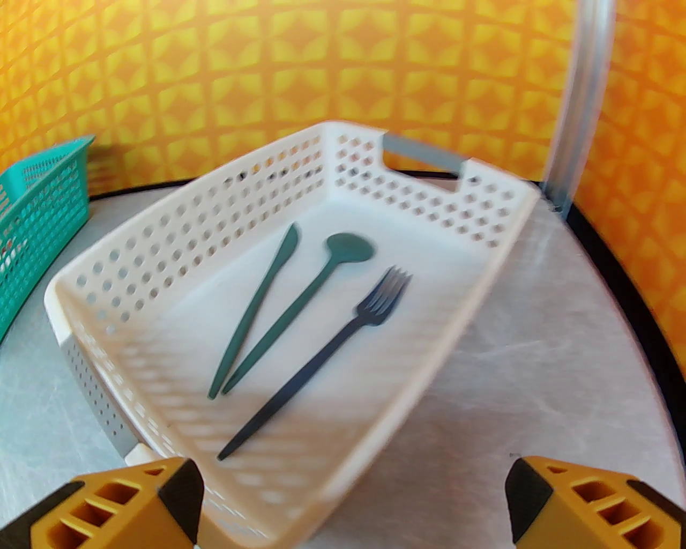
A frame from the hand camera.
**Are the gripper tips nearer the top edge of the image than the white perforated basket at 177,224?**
no

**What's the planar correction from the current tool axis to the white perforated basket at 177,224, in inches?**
4.9 inches left and 0.9 inches up

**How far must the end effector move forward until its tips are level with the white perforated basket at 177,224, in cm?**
17.2 centimetres

